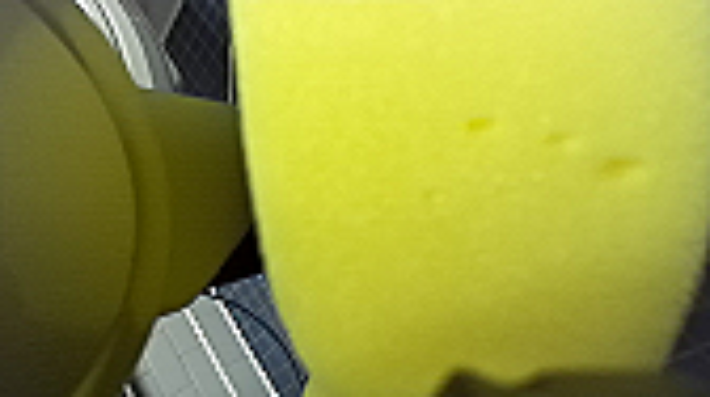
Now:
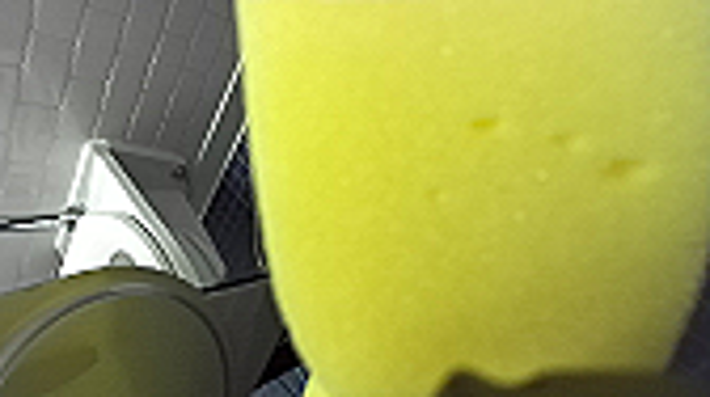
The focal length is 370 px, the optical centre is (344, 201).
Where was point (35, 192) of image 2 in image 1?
out of view
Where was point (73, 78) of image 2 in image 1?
out of view
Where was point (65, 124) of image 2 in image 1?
out of view
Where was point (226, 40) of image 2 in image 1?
out of view
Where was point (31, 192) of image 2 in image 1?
out of view
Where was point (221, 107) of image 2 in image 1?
out of view
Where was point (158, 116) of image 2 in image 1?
out of view
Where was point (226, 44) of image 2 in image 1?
out of view
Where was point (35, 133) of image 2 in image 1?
out of view
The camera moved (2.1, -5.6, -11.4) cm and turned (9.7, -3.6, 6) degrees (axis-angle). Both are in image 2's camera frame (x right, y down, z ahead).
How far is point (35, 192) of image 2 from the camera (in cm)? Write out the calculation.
Same point in image 1: out of view, so can't triangulate
Depth ≈ 85.7 cm
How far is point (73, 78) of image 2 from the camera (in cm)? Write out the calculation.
Same point in image 1: out of view, so can't triangulate
Depth ≈ 76.9 cm
